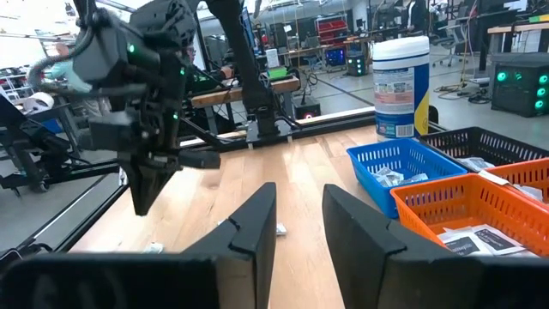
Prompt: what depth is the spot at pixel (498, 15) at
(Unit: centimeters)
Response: about 291.3 centimeters

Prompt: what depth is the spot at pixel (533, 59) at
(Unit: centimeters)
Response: about 245.8 centimeters

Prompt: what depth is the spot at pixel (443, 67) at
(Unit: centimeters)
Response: about 436.7 centimeters

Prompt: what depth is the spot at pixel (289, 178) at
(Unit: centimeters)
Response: about 56.2 centimeters

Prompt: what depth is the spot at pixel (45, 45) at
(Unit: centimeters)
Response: about 364.4 centimeters

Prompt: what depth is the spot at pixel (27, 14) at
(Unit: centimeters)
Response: about 347.7 centimeters

